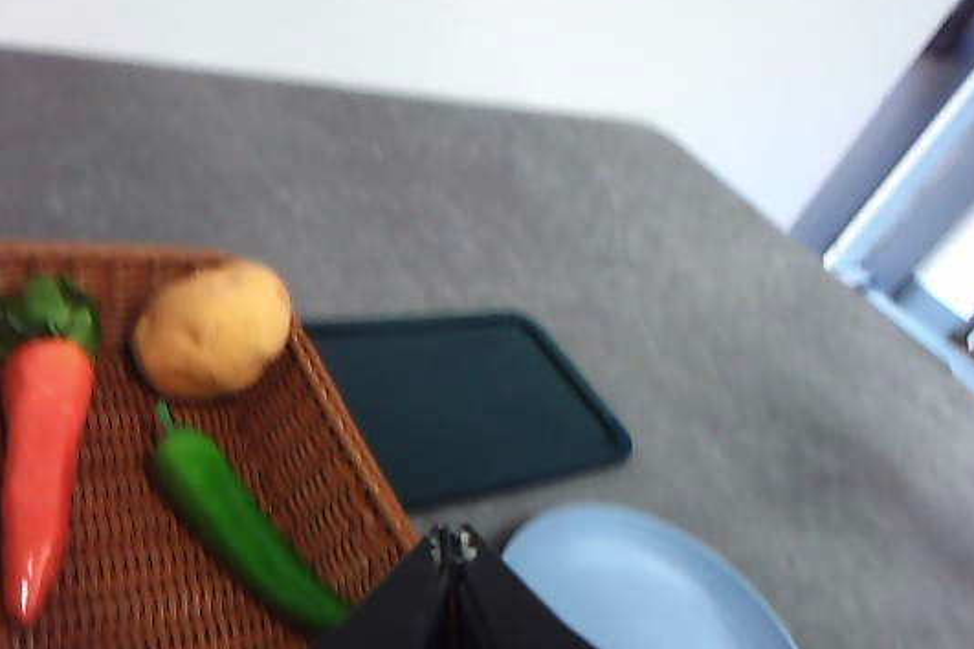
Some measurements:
Q: If the photo is cropped starting at the lower edge, would the potato located at (x=215, y=325) be removed before the pepper located at (x=200, y=484)?
A: no
Q: Which way should the pepper located at (x=200, y=484) slide to get farther from the centre of the photo, right or left?
A: left
Q: When the plate located at (x=652, y=596) is dragged toward the photo's centre, which side of it trails, right or left?
A: right
